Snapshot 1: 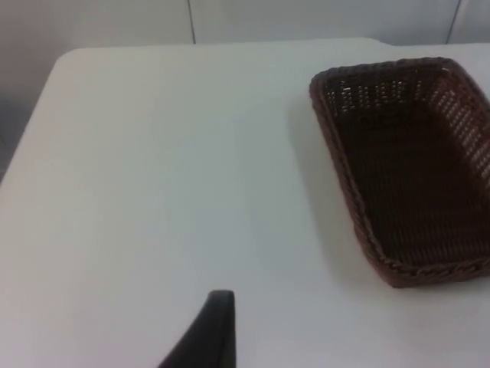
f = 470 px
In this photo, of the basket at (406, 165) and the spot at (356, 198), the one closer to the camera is the spot at (356, 198).
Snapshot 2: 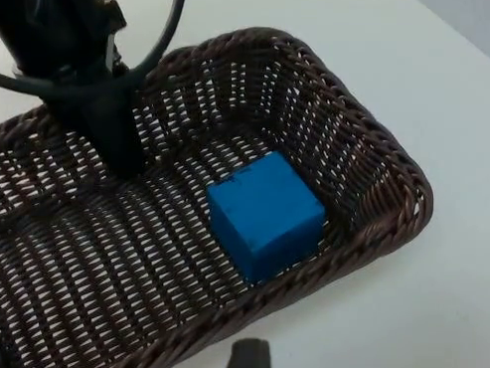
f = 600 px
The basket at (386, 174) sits 42.9 cm from the camera.
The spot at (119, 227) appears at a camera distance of 52.0 cm.
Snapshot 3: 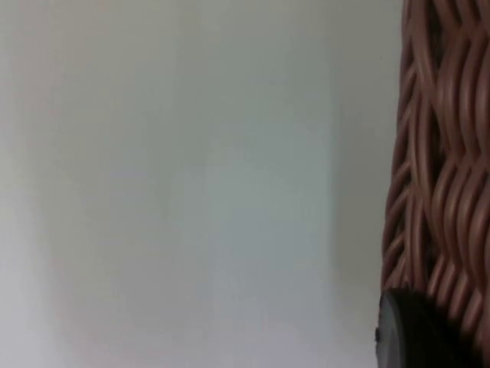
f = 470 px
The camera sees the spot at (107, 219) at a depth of 22.9 cm.
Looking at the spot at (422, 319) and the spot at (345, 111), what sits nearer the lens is the spot at (422, 319).
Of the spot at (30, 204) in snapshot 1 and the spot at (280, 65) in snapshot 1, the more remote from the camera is the spot at (280, 65) in snapshot 1.
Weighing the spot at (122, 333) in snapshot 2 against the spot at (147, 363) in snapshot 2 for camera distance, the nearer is the spot at (147, 363) in snapshot 2.
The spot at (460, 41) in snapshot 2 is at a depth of 72.8 cm.
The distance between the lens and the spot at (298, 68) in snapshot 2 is 49.8 cm.
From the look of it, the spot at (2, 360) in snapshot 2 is 43.6 cm from the camera.
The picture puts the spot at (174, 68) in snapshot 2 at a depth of 49.8 cm.
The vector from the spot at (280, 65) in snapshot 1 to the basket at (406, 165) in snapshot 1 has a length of 25.7 cm.
